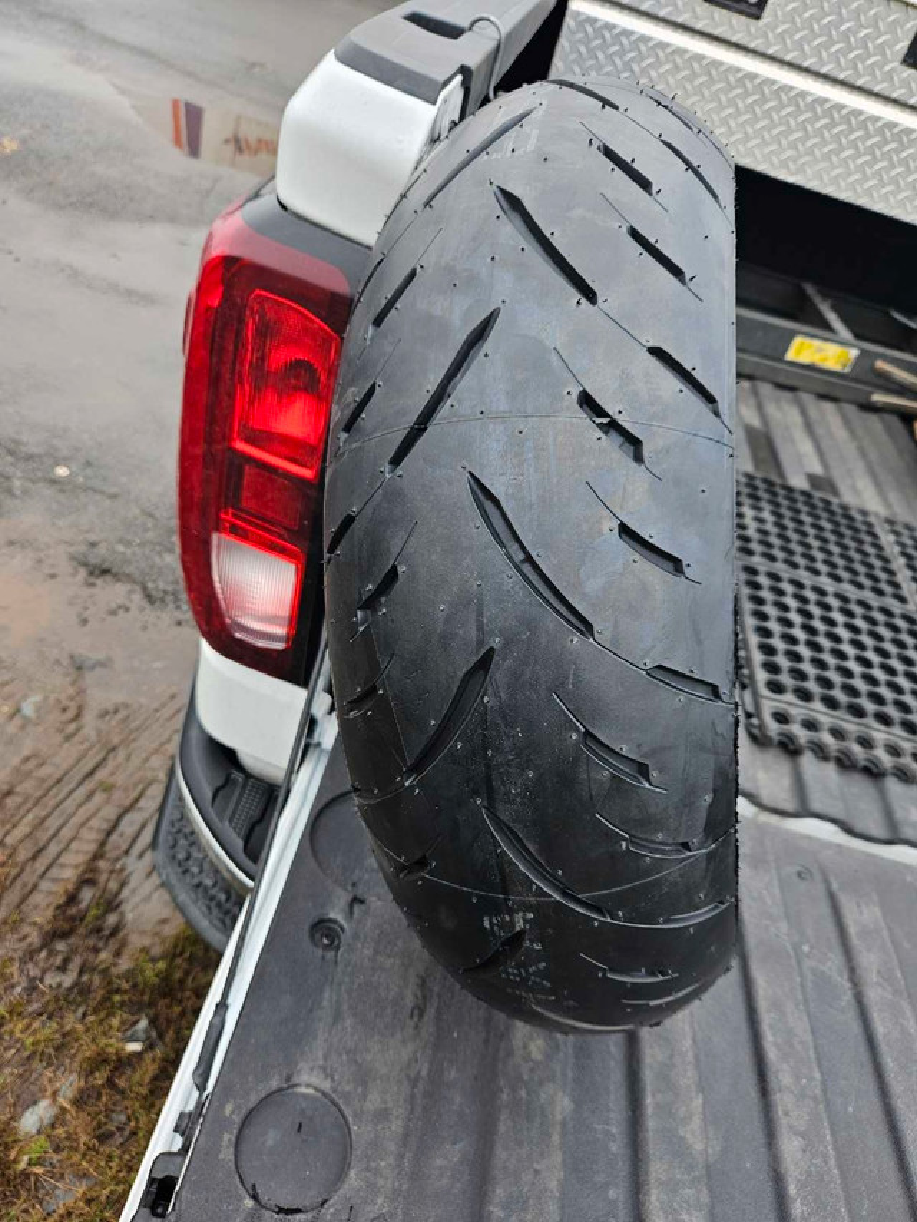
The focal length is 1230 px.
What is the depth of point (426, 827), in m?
0.764
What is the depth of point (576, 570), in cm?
70.7
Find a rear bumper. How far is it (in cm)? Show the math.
Pixel: (211, 818)
Edge pixels: (194, 692), (208, 939)
Size in the image = sqrt((208 - 194)^2 + (939 - 692)^2) = 247 px
True size ≈ 24.4 cm
Distance from the camera = focal length * true size / size in the image = 1230 * 24.4 / 247 = 121.5 cm
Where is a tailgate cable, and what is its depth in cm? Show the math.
Pixel: (239, 943)
Edge pixels: (184, 1149), (325, 633)
Size in the image = sqrt((325 - 184)^2 + (1149 - 633)^2) = 535 px
True size ≈ 38.1 cm
Distance from the camera = focal length * true size / size in the image = 1230 * 38.1 / 535 = 87.6 cm
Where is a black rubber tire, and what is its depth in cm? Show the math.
Pixel: (548, 555)
Edge pixels: (540, 89), (562, 1027)
Size in the image = sqrt((562 - 540)^2 + (1027 - 89)^2) = 938 px
True size ≈ 56.6 cm
Distance from the camera = focal length * true size / size in the image = 1230 * 56.6 / 938 = 74.2 cm
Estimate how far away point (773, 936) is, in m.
1.088
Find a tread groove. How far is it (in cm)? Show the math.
Pixel: (525, 559)
Edge pixels: (469, 472), (589, 639)
Size in the image = sqrt((589 - 469)^2 + (639 - 472)^2) = 206 px
True size ≈ 11.9 cm
Distance from the camera = focal length * true size / size in the image = 1230 * 11.9 / 206 = 71.1 cm
